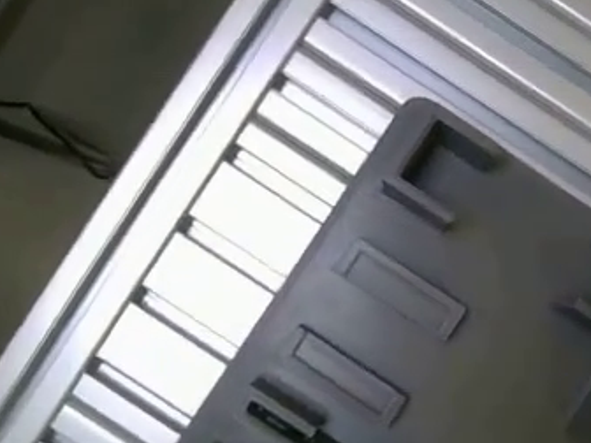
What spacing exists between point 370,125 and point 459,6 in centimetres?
7.1

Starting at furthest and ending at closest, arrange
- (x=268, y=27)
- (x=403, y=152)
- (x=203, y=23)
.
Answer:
(x=203, y=23) > (x=268, y=27) > (x=403, y=152)

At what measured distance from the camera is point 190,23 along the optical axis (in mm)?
1228

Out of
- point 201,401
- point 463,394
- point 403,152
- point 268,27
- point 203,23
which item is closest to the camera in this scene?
point 403,152

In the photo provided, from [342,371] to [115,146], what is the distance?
99.7 cm

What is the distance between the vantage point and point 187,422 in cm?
32.7

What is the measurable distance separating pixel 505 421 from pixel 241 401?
0.119 metres

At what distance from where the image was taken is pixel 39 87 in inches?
49.58

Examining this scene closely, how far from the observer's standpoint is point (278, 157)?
0.333 meters

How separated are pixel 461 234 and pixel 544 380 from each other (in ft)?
0.252

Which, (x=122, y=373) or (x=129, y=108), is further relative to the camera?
(x=129, y=108)

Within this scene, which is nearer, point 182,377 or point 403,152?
point 403,152

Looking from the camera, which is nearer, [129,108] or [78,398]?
[78,398]

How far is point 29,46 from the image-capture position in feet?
4.158

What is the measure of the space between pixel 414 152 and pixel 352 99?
6.1cm

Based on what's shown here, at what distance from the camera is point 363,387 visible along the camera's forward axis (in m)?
0.300

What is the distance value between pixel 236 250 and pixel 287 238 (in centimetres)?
2.5

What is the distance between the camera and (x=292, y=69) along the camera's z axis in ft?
1.107

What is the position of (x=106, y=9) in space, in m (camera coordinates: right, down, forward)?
(-0.310, -0.350, 1.253)

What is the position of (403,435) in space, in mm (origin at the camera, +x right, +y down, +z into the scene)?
(49, 97, 304)

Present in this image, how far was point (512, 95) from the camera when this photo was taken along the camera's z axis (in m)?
0.323

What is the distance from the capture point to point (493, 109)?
12.72 inches

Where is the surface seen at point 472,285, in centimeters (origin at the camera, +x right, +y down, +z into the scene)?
(8.0, 2.9, 30.7)
